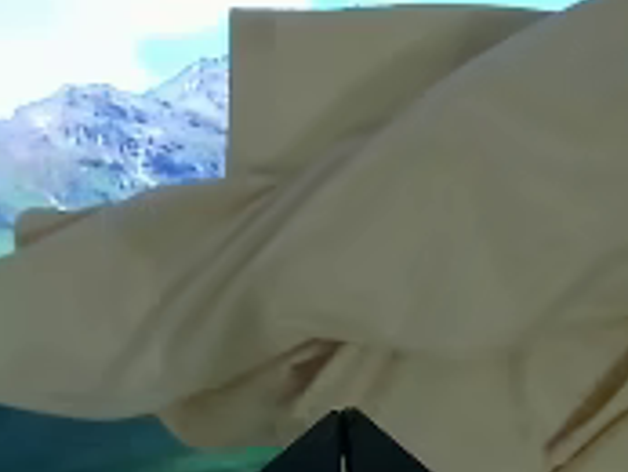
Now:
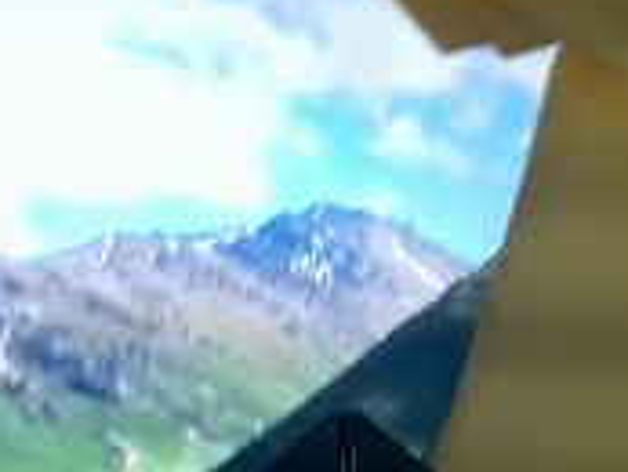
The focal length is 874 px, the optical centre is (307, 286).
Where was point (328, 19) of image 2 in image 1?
out of view
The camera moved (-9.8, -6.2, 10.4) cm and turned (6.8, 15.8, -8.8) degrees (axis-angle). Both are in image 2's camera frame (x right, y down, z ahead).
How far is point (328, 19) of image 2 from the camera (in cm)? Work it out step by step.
Match in image 1: out of view, so can't triangulate
Depth by eye ≈ 38.1 cm
